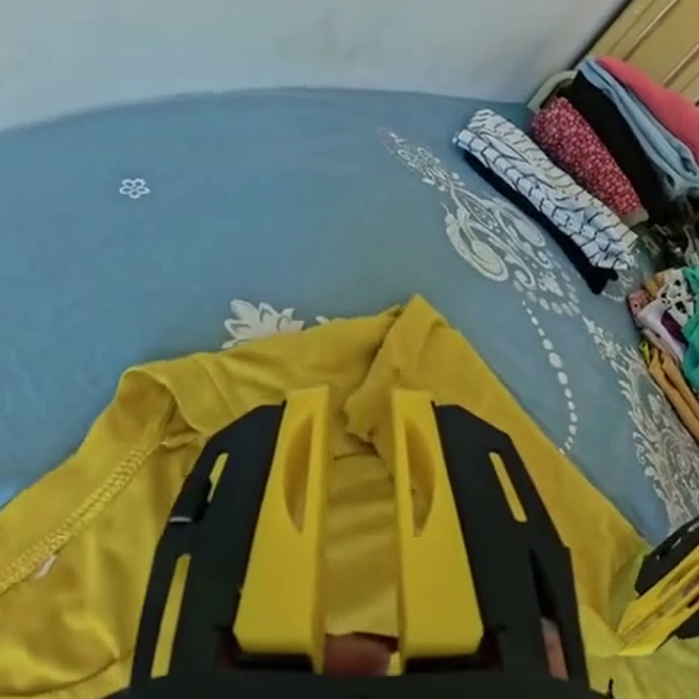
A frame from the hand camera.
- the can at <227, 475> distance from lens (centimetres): not in the image
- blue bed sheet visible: true
